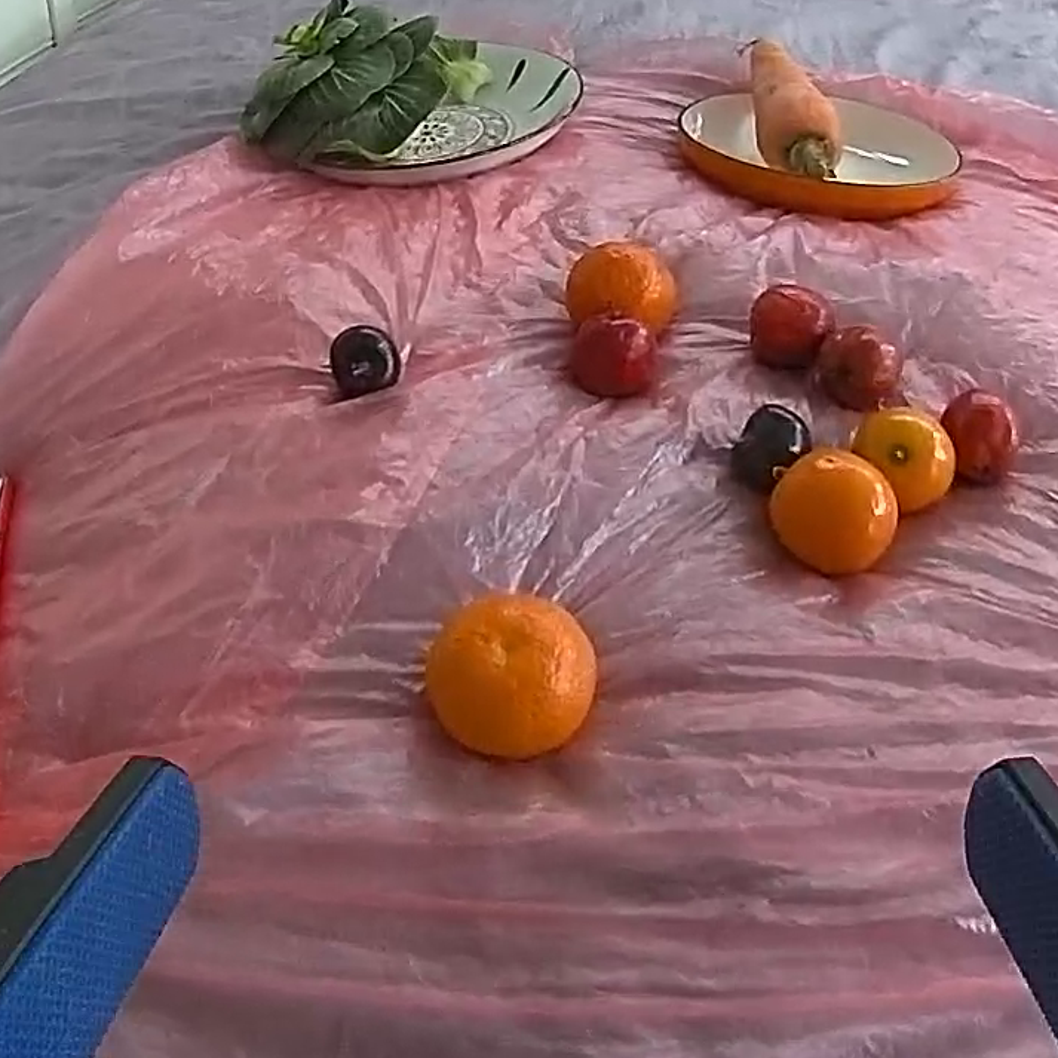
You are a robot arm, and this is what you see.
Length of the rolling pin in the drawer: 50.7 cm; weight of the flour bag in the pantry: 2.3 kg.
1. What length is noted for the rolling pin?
The rolling pin is noted as 50.7 cm long.
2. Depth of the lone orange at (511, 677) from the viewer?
about 22.7 cm
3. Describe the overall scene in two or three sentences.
Various round fruits in orange, red and very dark shades are scattered over a wrinkled, pinkish plastic sheet. Behind them, a leafy green vegetable and a carrot rest on dishes. The tips of a blue and black gripper reach in from the lower corners.
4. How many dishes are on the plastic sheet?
There are two dishes.
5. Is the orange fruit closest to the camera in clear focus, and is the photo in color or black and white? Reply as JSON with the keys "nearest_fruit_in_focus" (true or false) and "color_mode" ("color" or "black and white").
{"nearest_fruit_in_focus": true, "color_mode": "color"}
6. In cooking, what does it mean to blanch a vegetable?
Blanching means briefly boiling a vegetable and then cooling it quickly, usually in ice water.
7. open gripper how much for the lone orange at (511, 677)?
about 4.6 cm
